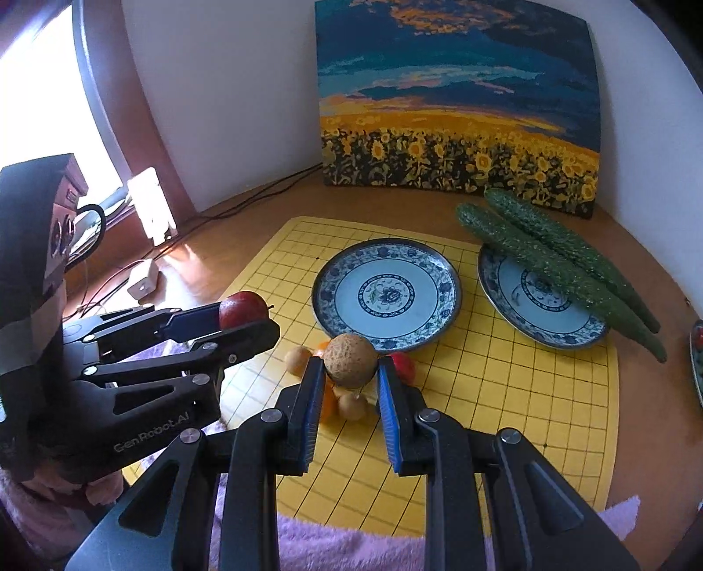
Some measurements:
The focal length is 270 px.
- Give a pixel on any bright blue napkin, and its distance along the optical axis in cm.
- This photo doesn't show any bright blue napkin.
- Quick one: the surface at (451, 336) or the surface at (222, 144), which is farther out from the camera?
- The farther one is the surface at (222, 144).
